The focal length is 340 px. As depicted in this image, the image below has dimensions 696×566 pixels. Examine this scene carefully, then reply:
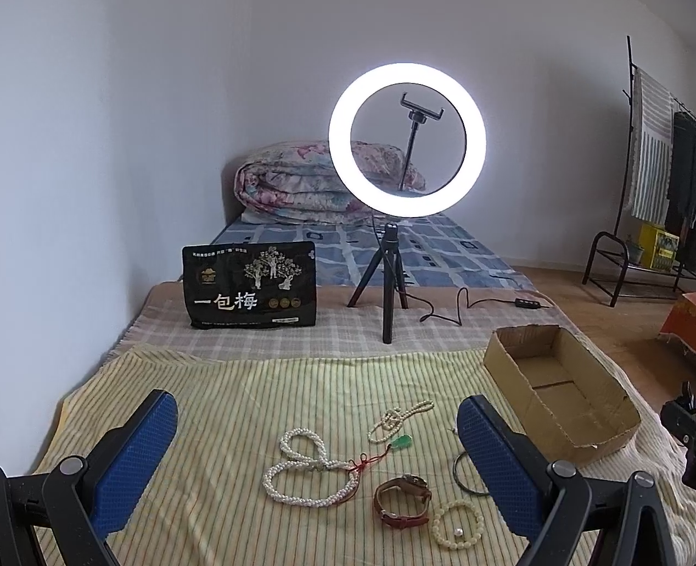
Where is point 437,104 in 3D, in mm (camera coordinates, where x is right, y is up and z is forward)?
(151, 288, 482)

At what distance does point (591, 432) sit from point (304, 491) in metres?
0.414

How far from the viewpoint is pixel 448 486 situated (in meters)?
0.318

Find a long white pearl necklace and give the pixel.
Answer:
(300, 474)

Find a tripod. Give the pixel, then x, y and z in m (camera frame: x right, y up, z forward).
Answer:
[388, 281], at (0.071, 0.003, 0.597)

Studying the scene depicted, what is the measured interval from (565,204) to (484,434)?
2.312 meters

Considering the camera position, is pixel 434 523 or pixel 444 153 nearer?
pixel 434 523

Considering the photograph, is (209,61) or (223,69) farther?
(223,69)

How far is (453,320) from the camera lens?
65.9 cm

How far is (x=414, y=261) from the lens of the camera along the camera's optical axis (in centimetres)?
101.7

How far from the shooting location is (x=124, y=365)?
0.429 meters

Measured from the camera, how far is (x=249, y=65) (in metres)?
1.428

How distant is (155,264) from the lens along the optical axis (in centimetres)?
67.0

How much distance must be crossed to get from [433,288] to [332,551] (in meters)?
0.633

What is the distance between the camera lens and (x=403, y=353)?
547 millimetres

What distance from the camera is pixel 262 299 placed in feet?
1.899

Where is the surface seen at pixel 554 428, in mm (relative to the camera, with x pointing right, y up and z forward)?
(254, -169, 324)

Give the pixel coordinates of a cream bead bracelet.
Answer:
[458, 526]

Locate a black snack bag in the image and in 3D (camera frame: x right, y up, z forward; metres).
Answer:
(249, 292), at (-0.171, -0.016, 0.573)

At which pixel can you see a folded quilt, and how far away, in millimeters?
(303, 182), 1250 millimeters

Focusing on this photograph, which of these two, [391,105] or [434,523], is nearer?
[434,523]

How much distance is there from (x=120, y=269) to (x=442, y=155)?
1.661 m

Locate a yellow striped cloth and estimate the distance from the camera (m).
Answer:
(215, 447), 0.339 m
